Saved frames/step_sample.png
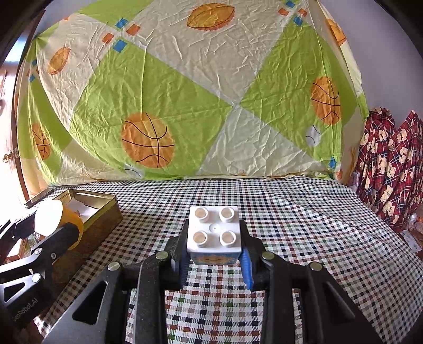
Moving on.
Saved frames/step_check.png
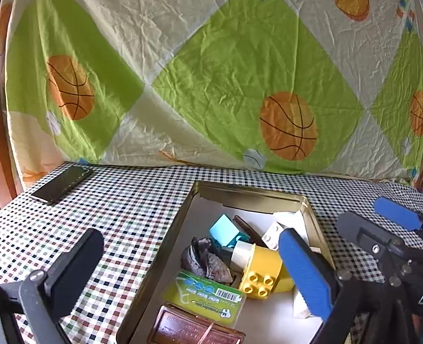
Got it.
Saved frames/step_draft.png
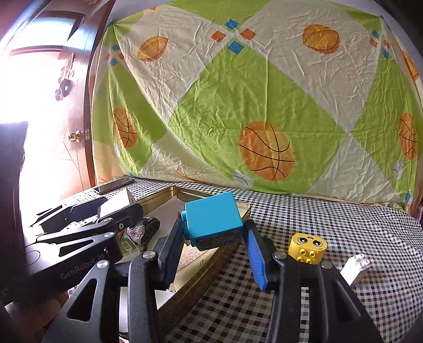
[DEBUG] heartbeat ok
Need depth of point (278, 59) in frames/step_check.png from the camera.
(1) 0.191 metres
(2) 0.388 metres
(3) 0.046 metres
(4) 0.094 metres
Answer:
2
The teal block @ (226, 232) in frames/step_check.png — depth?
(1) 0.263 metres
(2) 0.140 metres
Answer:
1
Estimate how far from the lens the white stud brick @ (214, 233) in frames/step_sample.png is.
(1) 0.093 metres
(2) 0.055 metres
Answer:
1
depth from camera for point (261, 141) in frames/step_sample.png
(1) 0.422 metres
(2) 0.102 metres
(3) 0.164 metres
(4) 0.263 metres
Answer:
1
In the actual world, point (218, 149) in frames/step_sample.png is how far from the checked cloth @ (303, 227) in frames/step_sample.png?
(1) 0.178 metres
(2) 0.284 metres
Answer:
2
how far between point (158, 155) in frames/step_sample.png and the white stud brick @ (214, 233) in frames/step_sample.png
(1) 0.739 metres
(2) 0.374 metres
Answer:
2
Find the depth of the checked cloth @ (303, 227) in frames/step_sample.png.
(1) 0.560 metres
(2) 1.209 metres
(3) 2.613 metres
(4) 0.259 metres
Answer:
4
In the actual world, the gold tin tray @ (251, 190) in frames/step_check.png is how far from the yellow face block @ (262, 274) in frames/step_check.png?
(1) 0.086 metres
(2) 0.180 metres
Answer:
2
